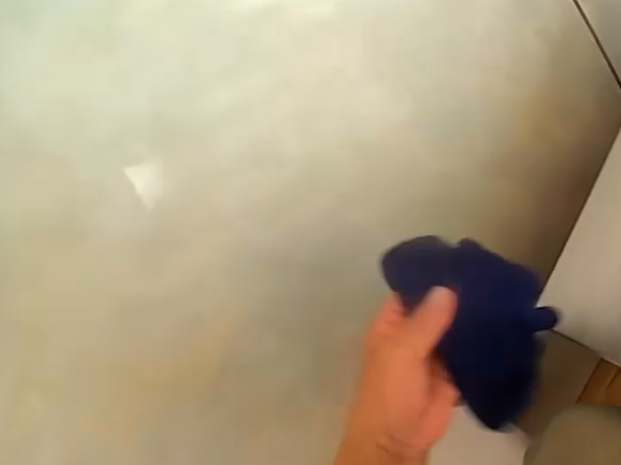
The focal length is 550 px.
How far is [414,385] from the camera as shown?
0.983 ft

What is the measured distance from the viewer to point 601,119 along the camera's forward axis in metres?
0.622

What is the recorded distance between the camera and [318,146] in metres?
0.454

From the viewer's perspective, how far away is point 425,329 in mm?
305

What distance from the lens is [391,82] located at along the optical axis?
46.4 centimetres

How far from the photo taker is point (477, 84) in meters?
0.511

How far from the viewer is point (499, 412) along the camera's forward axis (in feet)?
1.359

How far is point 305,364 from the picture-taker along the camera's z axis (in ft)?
1.612
